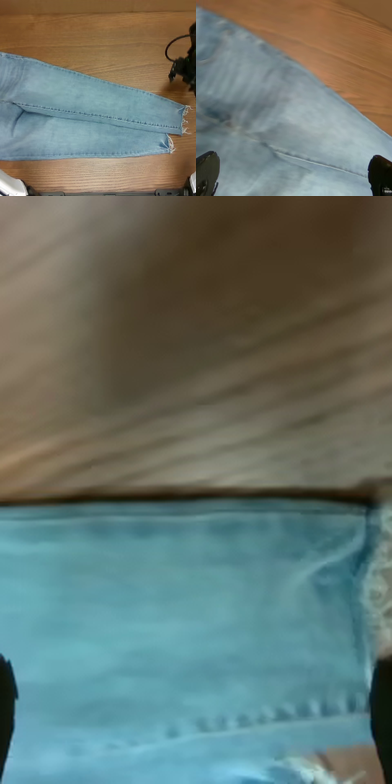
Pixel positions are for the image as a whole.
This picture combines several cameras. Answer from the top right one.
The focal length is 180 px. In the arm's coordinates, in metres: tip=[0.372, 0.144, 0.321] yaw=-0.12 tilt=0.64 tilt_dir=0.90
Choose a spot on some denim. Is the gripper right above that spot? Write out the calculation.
Denim: at (261, 109)
Going straight down, the gripper lands at: (241, 123)
Offset right in the picture ~ 0.045 m
Offset up in the picture ~ 0.034 m
Picture right, in the arm's axes = (cos(yaw), sin(yaw)) = (cos(-0.12), sin(-0.12)) = (0.993, -0.120)
Picture up, in the arm's axes = (-sin(yaw), cos(yaw)) = (0.120, 0.993)
Move = offset right * picture right + offset up * picture up = 0.045 * (0.993, -0.120) + 0.034 * (0.120, 0.993) = (0.049, 0.028) m
New position = tip + move = (0.372, 0.144) + (0.049, 0.028) = (0.421, 0.172) m
Length of the move = sqrt(0.049**2 + 0.028**2) = 0.056 m
Lined up (within 0.02 m)? 0.056 >= 0.02, so no
